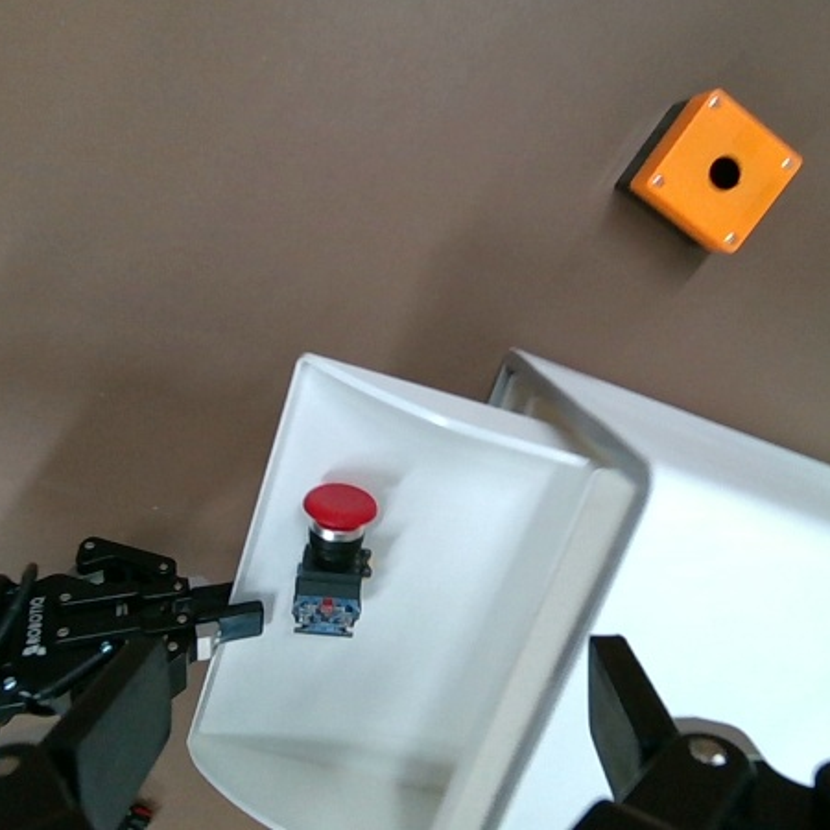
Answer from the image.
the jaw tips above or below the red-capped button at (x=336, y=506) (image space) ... below
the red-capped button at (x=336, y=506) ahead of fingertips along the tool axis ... 21.2 cm
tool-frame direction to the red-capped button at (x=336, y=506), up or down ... down
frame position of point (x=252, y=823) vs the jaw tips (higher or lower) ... lower
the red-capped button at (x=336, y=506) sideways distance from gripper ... 3.4 cm to the left
